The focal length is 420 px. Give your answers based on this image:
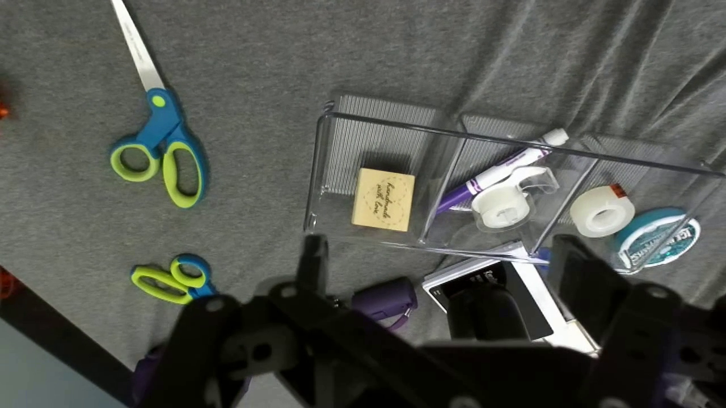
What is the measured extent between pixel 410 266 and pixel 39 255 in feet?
1.374

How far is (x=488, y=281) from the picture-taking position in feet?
1.600

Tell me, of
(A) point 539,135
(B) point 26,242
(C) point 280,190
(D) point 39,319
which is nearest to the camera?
(A) point 539,135

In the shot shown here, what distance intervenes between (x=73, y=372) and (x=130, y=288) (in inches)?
59.66

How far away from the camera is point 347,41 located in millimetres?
316

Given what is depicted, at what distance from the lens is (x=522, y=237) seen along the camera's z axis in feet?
1.468

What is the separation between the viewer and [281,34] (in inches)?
12.32

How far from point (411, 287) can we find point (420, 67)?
267 mm

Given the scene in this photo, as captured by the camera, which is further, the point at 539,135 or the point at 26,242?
the point at 26,242

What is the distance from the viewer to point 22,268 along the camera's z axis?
48.2cm

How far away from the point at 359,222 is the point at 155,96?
0.198 meters

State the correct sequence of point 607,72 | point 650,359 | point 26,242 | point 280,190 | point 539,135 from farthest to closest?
point 26,242 > point 280,190 > point 539,135 > point 607,72 > point 650,359

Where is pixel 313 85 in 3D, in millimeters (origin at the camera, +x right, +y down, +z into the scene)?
(-40, -98, 339)

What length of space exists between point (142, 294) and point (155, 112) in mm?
273

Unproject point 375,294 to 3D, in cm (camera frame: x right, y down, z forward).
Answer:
(1.5, 10.8, 50.0)

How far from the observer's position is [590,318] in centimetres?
13.3

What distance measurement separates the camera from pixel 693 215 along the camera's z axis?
425mm

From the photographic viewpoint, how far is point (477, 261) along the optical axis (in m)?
0.476

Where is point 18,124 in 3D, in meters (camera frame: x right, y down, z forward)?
(-0.298, -0.071, 0.361)

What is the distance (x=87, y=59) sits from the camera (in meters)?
0.324

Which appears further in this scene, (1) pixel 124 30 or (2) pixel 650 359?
(1) pixel 124 30

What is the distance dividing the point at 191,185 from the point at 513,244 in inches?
13.33
